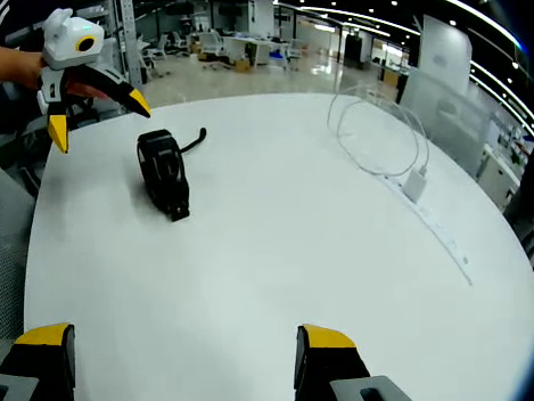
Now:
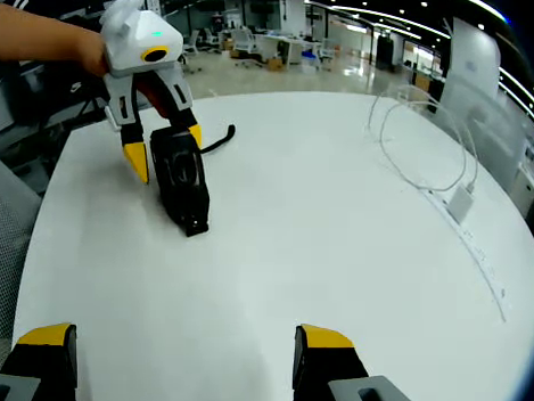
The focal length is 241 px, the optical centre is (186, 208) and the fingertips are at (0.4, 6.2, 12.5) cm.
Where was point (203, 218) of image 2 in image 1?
[185, 207]
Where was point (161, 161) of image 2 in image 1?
[149, 159]
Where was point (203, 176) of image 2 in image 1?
[183, 170]
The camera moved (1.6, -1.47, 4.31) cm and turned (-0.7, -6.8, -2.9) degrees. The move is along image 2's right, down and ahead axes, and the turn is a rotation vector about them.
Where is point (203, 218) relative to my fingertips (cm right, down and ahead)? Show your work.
Same point in image 1: (185, 207)
Lens distortion: too large to triangulate
Depth ≈ 24.1 cm
Right of the camera = (x - centre x) * depth / focal length = (203 - 186) * 24.1 / 241 = 1.7 cm
Down from the camera = (y - centre y) * depth / focal length = (218 - 208) * 24.1 / 241 = 1.0 cm
From the fingertips = (right, down, depth) - fingertips = (1.7, 1.0, 24.1) - (0.4, 6.2, 12.5) = (1.3, -5.2, 11.6) cm
Between the fingers? no
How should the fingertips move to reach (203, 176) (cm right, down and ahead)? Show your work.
Same point in image 1: (183, 170)
Lens distortion: small
Without the rotation = (183, 170) rotated by (0.7, 6.8, 2.9) degrees = (214, 167)
Parallax in x = 214 - 203 = 11 px
Pixels from centre = 214 - 186 = 28 px
Depth = (focal length * move right - pixels from centre * move ahead) / parallax = (241 * 1.6 - 28 * 4.31) / 11 = (385.6 - 120.68) / 11 = 264.92 / 11 = 24.1 cm
Right of the camera = (x - centre x) * depth / focal length = (203 - 186) * 24.1 / 241 = 1.7 cm
Down from the camera = (y - centre y) * depth / focal length = (176 - 208) * 24.1 / 241 = -3.2 cm
From the fingertips = (right, down, depth) - fingertips = (1.7, -3.2, 24.1) - (0.4, 6.2, 12.5) = (1.3, -9.4, 11.6) cm
Between the fingers? no
